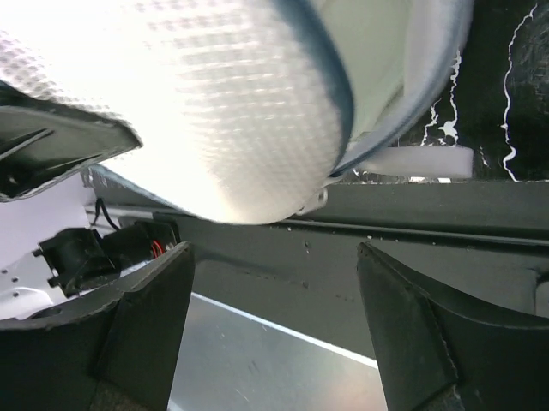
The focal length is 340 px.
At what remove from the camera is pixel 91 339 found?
2.71 inches

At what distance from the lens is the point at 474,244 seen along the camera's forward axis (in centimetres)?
21.6

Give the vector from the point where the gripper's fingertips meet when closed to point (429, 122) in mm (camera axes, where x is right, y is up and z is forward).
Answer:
(97, 74, 62)

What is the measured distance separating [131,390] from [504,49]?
22.3 cm

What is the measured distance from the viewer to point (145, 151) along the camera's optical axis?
0.517 ft

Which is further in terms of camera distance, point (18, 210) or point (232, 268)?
point (18, 210)

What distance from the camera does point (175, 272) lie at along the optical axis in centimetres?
12.2

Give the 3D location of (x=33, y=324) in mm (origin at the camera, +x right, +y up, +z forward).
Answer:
(-47, -22, 63)

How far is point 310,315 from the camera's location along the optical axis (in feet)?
1.110

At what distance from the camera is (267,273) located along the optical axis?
366 millimetres

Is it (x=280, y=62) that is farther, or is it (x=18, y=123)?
(x=18, y=123)

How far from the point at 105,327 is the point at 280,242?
26.7 cm

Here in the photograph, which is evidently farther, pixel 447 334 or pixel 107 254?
pixel 107 254

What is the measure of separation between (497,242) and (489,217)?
1.7 centimetres

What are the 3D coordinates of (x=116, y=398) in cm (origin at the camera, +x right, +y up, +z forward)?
(-3.9, -4.5, 7.9)

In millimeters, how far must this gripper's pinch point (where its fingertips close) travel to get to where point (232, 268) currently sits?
271

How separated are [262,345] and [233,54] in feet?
1.275

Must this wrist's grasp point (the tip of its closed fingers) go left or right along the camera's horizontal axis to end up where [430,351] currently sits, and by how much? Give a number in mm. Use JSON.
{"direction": "right", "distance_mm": 38}

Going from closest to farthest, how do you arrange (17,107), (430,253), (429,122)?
(17,107)
(429,122)
(430,253)

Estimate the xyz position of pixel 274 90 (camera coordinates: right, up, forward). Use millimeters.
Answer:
(-1, 36, 100)

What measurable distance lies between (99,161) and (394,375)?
0.160 metres

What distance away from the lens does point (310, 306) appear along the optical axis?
13.14 inches

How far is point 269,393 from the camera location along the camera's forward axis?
44.4 centimetres

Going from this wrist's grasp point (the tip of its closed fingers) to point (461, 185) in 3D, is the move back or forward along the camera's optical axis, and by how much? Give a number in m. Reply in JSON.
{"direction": "forward", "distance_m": 0.062}

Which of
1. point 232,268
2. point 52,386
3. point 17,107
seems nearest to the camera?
point 52,386

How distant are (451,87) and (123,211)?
0.562 metres

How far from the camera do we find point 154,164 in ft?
0.532
